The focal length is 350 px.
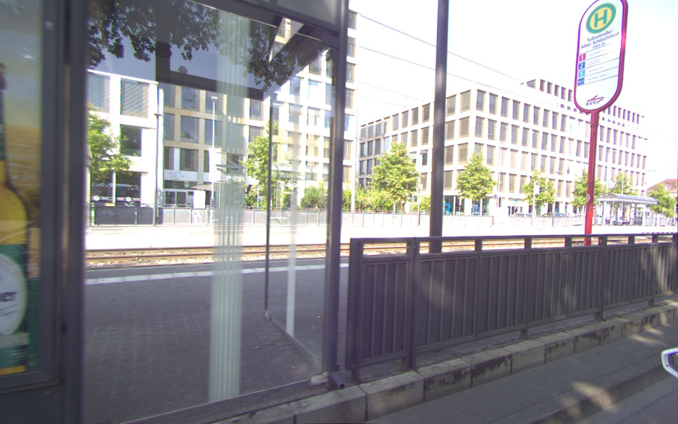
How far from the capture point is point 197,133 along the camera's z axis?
42281 millimetres

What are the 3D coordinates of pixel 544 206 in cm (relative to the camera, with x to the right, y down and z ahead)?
(3541, -141, 6065)

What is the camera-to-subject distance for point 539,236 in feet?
67.3

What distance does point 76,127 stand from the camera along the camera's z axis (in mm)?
1574

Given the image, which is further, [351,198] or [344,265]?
[351,198]

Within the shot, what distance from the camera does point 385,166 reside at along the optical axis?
117 ft

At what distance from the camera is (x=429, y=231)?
9.47ft

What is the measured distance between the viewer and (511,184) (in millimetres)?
56422

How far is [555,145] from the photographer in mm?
61416

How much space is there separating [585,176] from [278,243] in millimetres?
57798

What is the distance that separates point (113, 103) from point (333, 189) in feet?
4.10

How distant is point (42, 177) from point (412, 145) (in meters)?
62.2

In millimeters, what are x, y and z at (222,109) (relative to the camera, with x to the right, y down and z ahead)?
(-658, -558, 1914)

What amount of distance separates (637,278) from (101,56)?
601 cm

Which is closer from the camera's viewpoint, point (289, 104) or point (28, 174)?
point (28, 174)

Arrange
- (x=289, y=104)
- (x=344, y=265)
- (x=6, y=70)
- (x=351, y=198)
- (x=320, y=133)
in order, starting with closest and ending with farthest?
(x=6, y=70) < (x=320, y=133) < (x=289, y=104) < (x=344, y=265) < (x=351, y=198)

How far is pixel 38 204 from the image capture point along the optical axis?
5.00ft

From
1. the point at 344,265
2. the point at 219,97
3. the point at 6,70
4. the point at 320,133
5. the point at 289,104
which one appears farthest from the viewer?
the point at 344,265

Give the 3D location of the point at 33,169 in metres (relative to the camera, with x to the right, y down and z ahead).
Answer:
(-1.33, -0.19, 1.50)

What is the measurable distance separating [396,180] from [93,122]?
33.5 m

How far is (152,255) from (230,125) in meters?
8.49

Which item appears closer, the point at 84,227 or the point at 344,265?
the point at 84,227

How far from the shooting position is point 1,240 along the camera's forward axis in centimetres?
147
